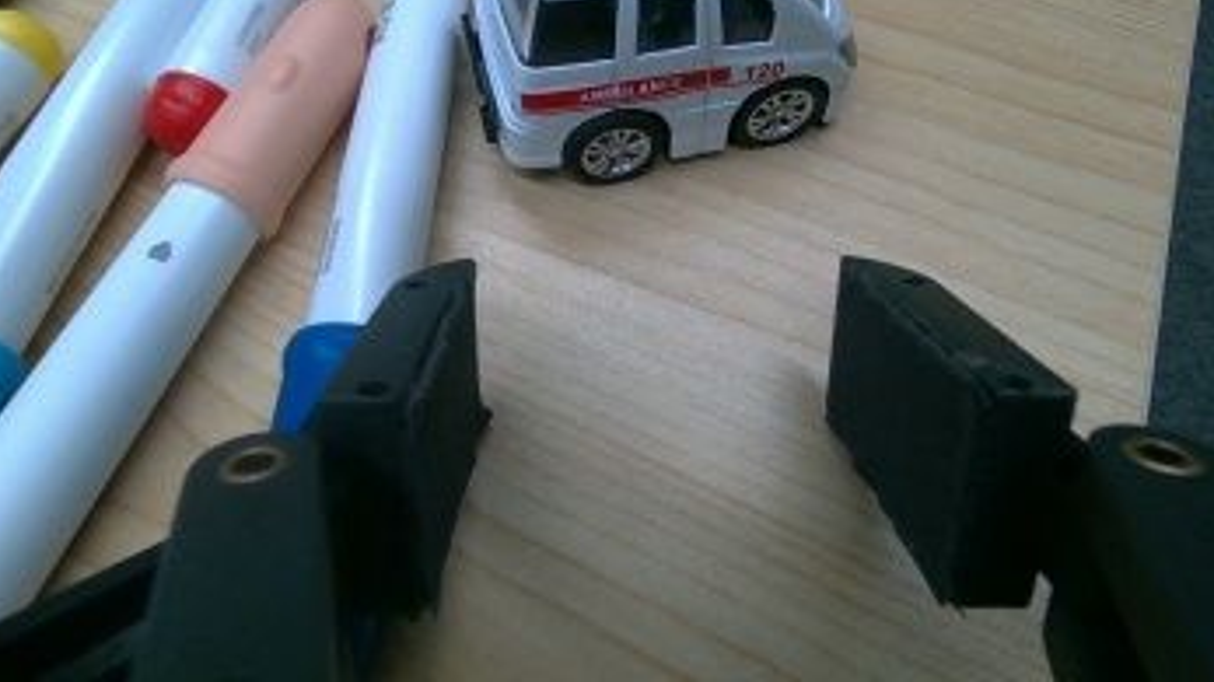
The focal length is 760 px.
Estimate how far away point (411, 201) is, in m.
0.116
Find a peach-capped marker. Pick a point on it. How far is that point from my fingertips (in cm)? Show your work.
Where the fingertips would meet: at (650, 306), depth: about 11.2 cm
Peach-capped marker: at (5, 515), depth: about 9.0 cm
Ahead = object depth - fingertip depth = 9.0 - 11.2 = -2.2 cm
Right of the fingertips: about -7.8 cm
Down from the fingertips: about 2.4 cm
Distance = sqrt(ahead^2 + right^2 + down^2) = sqrt((-2.2)^2 + (-7.8)^2 + 2.4^2) = 8.5 cm
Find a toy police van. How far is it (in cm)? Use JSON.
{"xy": [659, 29], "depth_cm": 11.0}
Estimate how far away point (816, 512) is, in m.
0.101
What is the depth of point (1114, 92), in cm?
14.0
